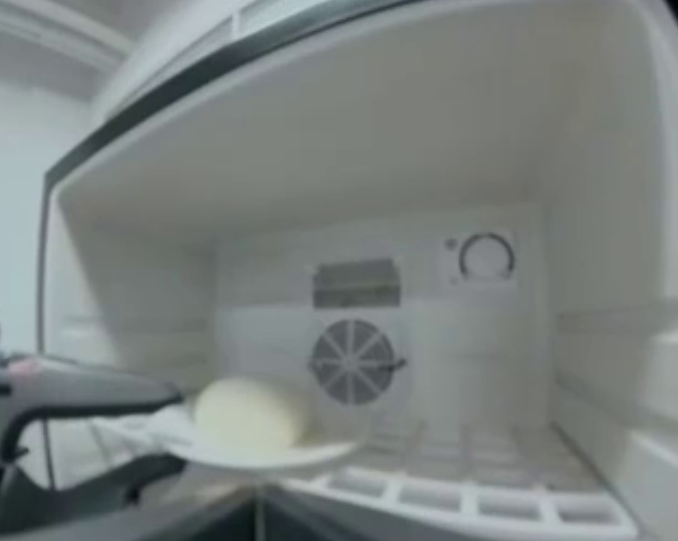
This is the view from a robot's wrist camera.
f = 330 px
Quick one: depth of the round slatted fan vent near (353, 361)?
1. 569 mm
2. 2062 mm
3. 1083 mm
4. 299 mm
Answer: 4
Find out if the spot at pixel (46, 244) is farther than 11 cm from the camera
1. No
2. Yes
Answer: 2
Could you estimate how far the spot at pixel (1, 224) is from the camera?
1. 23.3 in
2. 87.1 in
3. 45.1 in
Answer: 3
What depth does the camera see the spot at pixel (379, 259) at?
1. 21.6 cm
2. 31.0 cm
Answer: 2
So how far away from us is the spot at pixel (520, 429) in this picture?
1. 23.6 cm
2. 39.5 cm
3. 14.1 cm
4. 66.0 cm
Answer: 1
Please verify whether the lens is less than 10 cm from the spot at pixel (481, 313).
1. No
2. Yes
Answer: 1
